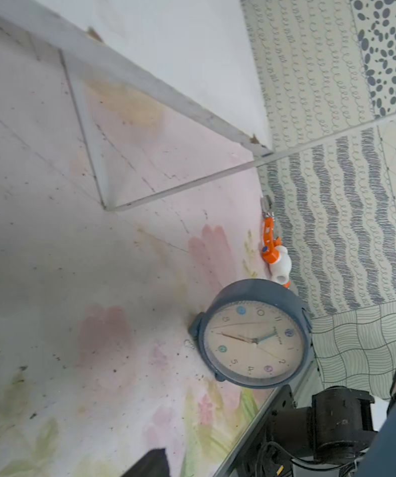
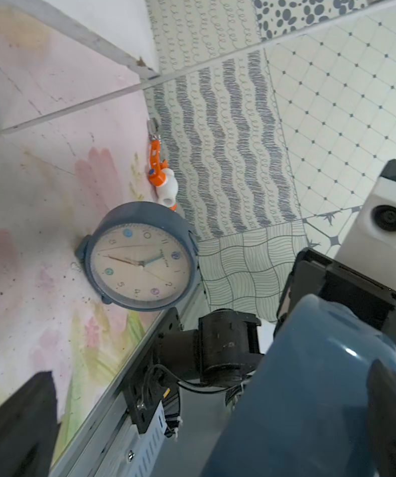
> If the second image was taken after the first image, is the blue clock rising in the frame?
Yes.
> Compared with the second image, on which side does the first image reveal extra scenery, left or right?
Left.
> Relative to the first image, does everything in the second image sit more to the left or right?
Left.
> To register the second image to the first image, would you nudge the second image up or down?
Down.
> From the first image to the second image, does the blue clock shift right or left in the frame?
Left.
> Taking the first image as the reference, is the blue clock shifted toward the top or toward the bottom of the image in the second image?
Toward the top.
